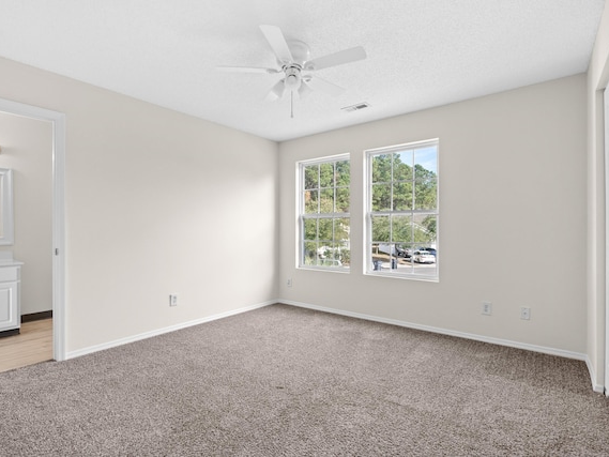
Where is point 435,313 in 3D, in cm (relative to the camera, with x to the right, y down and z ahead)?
(149, 97, 403)

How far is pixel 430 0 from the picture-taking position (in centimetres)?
217

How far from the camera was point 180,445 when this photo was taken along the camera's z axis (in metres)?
1.91

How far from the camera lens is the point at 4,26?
93.4 inches

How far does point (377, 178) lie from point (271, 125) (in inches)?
62.2

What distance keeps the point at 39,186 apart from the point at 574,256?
623cm

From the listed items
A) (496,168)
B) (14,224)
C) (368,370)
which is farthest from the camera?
(14,224)

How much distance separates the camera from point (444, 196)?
3970 mm

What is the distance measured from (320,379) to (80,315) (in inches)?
92.3

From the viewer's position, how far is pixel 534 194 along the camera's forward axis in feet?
11.2

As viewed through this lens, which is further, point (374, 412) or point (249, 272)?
point (249, 272)

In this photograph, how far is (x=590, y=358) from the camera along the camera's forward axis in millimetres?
2948

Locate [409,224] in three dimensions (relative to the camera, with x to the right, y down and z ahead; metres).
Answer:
(1.29, -0.05, 4.32)

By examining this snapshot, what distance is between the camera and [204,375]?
282 centimetres

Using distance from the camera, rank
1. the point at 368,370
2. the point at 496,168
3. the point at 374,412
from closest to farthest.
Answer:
1. the point at 374,412
2. the point at 368,370
3. the point at 496,168

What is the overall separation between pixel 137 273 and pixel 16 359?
127 centimetres

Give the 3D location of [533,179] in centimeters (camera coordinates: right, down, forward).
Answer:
(221, -47, 341)

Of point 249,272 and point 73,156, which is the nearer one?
point 73,156

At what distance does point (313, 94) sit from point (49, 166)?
3.79m

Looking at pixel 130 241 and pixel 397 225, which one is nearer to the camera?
pixel 130 241

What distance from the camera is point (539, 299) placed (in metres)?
3.39

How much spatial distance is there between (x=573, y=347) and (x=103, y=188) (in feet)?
15.4

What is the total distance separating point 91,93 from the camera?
3.35 meters
